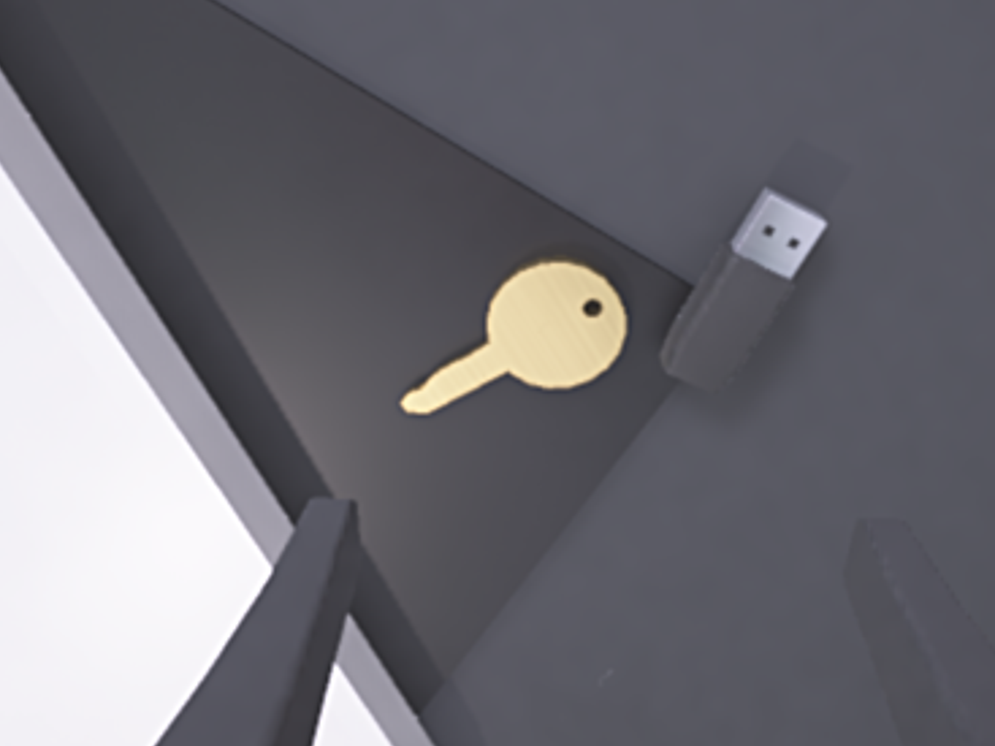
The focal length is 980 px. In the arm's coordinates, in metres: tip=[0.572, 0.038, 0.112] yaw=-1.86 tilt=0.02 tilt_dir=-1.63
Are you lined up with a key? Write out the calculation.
Key: pixel (535, 332)
Going straight down, the gripper lands at: (586, 336)
Error right in the picture ≈ -0.009 m
Error up in the picture ≈ 0.000 m
Picture right, in the arm's axes = (cos(yaw), sin(yaw)) = (cos(-1.86), sin(-1.86)) = (-0.285, -0.958)
Picture up, in the arm's axes = (-sin(yaw), cos(yaw)) = (0.958, -0.285)
Move = error right × picture right + error up × picture up = -0.009 × (-0.285, -0.958) + 0.000 × (0.958, -0.285) = (0.003, 0.009) m
New position = tip + move = (0.572, 0.038) + (0.003, 0.009) = (0.575, 0.047) m
Distance to move = √(0.003² + 0.009²) = 0.009 m
Lined up (within 0.02 m)? 0.009 < 0.02, so yes
